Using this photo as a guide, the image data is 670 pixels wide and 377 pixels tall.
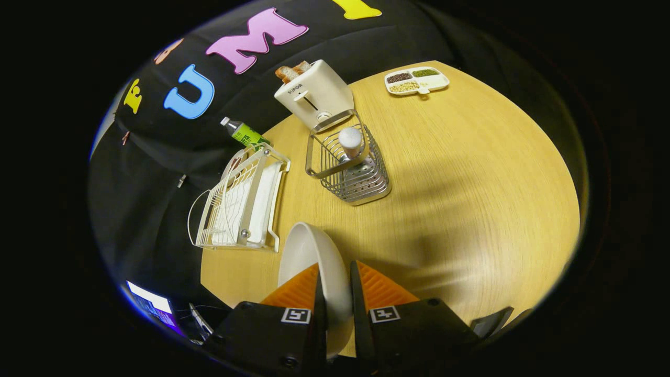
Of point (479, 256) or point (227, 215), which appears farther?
point (227, 215)

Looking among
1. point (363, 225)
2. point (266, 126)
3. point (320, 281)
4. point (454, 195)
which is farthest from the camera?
point (266, 126)

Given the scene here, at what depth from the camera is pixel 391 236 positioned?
0.215 metres

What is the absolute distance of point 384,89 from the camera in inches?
13.93

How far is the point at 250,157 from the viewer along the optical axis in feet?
1.257

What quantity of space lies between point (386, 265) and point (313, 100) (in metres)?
0.366

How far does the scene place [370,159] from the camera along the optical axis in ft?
0.653

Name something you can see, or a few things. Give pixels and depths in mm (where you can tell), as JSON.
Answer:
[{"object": "white dish rack", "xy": [241, 203]}, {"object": "wire basket", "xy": [348, 162]}, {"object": "white plate", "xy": [312, 258]}, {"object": "table", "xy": [471, 209], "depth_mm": 164}]

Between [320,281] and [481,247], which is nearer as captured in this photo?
[320,281]

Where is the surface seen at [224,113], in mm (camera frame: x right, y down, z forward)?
(-541, -443, 580)

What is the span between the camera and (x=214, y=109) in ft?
1.772

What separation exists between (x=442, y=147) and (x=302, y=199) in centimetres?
28.0

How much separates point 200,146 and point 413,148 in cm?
108.6

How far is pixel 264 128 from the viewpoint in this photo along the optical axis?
72.1cm

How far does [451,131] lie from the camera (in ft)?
0.700

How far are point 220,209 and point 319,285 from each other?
2.081 ft

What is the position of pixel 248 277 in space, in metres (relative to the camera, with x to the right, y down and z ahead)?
(-0.227, 0.233, 0.336)

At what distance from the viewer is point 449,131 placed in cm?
21.5
